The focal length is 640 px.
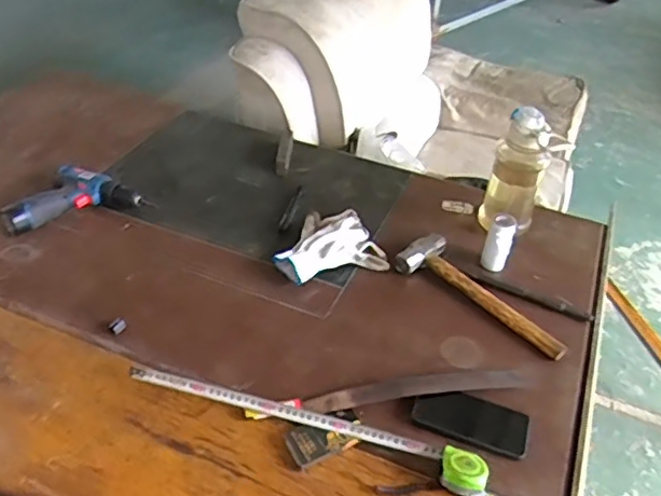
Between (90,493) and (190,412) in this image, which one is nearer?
(90,493)

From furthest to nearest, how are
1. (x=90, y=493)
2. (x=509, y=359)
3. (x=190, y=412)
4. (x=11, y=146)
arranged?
1. (x=11, y=146)
2. (x=509, y=359)
3. (x=190, y=412)
4. (x=90, y=493)

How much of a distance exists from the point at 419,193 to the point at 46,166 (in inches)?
29.48

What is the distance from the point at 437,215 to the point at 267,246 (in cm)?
34.8

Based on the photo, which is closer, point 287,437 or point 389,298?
point 287,437

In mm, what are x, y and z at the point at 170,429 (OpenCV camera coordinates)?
(-213, 243, 856)

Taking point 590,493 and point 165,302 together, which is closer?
point 165,302

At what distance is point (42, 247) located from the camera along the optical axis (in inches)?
43.87

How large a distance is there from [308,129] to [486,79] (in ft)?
3.046

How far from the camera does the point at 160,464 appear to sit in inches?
32.06

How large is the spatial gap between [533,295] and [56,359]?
29.89 inches

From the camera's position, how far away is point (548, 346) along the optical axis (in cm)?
99.6

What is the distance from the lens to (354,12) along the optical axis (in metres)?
1.740

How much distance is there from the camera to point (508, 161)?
3.659ft

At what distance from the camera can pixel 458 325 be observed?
1053 mm

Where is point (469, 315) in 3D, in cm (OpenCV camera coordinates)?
(23.5, 11.4, 106.5)

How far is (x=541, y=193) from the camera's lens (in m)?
2.038

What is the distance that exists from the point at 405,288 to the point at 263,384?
0.321 m

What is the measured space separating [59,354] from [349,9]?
1219mm

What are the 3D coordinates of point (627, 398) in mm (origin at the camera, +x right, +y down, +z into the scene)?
(883, 448, 1866)

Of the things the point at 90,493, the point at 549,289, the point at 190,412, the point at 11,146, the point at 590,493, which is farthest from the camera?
the point at 590,493

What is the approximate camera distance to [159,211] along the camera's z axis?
119.2cm

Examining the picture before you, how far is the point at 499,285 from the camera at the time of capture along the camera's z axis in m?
1.080
